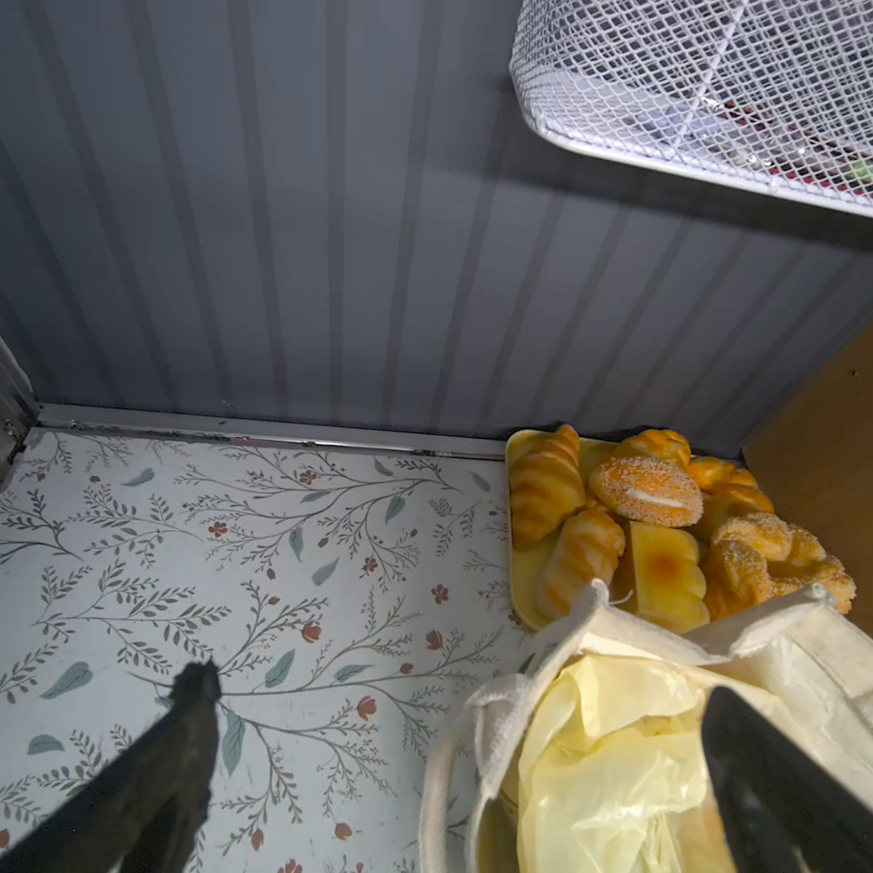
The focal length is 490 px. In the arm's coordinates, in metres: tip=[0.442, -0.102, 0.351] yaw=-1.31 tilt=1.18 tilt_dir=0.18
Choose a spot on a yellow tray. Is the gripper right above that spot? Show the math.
Yellow tray: pixel (521, 575)
Where the gripper would land: (365, 840)
Offset right in the image ≈ 0.129 m
Offset up in the image ≈ 0.189 m
Image right, in the arm's axes = (cos(yaw), sin(yaw)) = (cos(-1.31), sin(-1.31)) = (0.258, -0.966)
Image up, in the arm's axes = (-sin(yaw), cos(yaw)) = (0.966, 0.258)
Move = offset right × image right + offset up × image up = 0.129 × (0.258, -0.966) + 0.189 × (0.966, 0.258) = (0.216, -0.076) m
Target = tip + move = (0.442, -0.102) + (0.216, -0.076) = (0.658, -0.178) m
Distance to move = √(0.216² + (-0.076)²) = 0.229 m
Lined up (within 0.02 m)? 0.229 ≥ 0.02, so no
